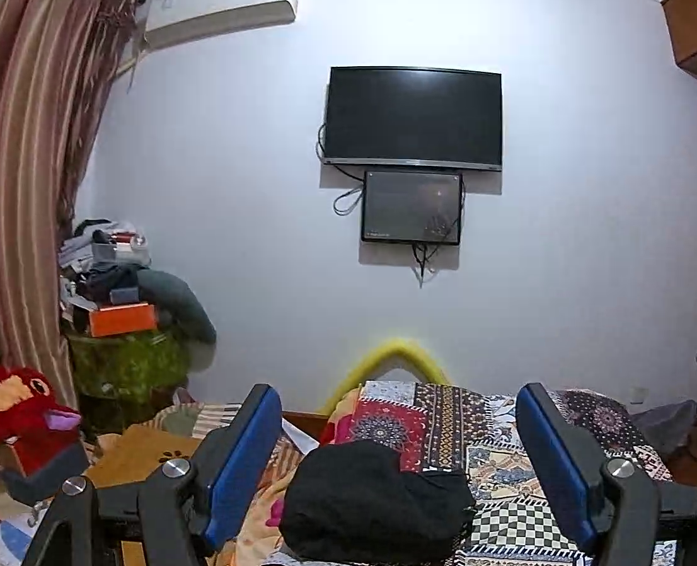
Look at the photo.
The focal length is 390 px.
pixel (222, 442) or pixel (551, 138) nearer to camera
pixel (222, 442)

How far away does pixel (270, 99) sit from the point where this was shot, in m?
about 1.56 metres

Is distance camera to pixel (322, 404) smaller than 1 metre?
no

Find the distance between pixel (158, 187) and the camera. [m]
about 1.68 metres

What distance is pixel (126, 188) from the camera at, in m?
about 1.70 metres

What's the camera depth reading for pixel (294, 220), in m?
about 1.60 metres

